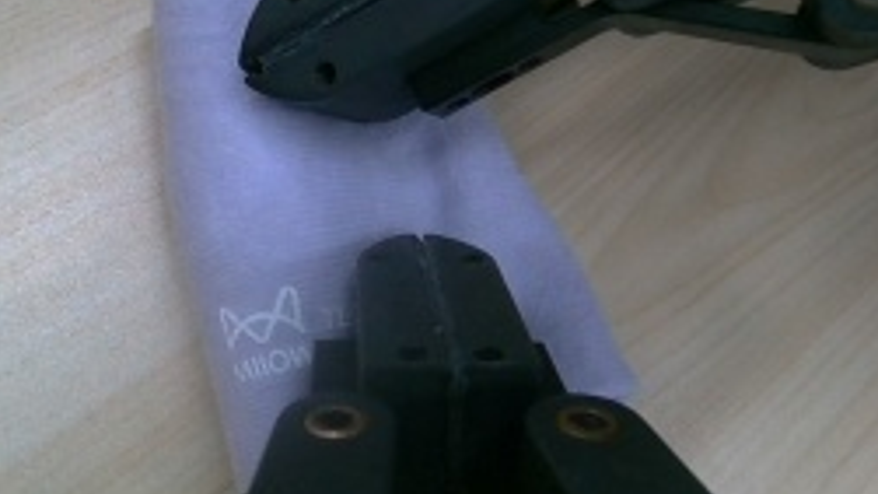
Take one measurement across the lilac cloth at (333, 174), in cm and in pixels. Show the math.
Physical size ~ 4.6 cm
Opposite edges: (178, 212), (497, 135)
Size in pixels = sqrt((497 - 178)**2 + (212 - 135)**2) = 328 px
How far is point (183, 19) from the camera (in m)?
0.10
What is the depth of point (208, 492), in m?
0.12
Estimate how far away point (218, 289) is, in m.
0.09
